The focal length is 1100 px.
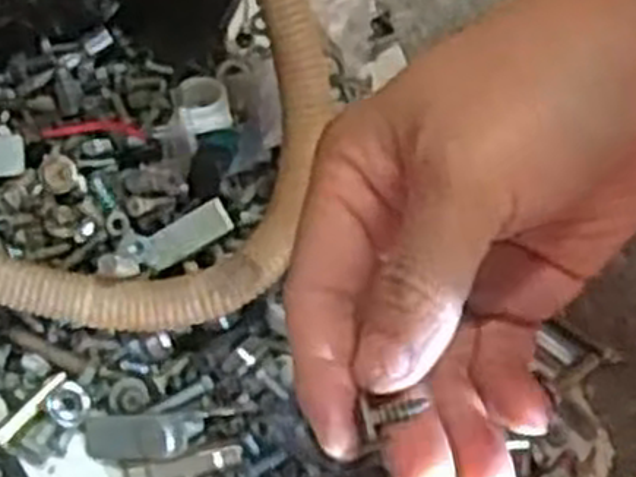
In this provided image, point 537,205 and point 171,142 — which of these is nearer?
point 537,205

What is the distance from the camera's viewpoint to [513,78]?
0.27 meters

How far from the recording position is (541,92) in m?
0.27

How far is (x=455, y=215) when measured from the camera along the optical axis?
0.900 ft

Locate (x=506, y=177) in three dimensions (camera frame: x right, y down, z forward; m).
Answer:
(0.046, -0.015, 0.272)

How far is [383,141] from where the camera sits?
29.1 centimetres

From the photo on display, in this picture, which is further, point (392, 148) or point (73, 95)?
point (73, 95)

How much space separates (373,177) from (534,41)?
0.173 ft

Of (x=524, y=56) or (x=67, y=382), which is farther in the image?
(x=67, y=382)

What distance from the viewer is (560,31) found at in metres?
0.28

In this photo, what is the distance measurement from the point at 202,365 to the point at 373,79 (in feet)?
0.63

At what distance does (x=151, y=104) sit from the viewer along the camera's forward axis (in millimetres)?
510

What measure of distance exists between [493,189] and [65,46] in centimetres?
31.3

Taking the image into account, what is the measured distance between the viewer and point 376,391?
11.33 inches

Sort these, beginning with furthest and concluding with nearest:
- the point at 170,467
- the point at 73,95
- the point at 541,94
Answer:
the point at 73,95
the point at 170,467
the point at 541,94

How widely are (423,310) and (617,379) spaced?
254mm

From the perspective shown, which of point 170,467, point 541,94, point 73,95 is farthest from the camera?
point 73,95

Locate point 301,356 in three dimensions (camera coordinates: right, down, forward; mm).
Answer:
(-4, 32, 294)

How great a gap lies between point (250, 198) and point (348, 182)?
0.669ft

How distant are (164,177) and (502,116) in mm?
236

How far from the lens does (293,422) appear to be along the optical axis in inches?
17.86

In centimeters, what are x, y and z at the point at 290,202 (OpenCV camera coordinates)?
(-1.1, -1.4, 44.8)

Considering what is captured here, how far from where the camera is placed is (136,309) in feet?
1.46
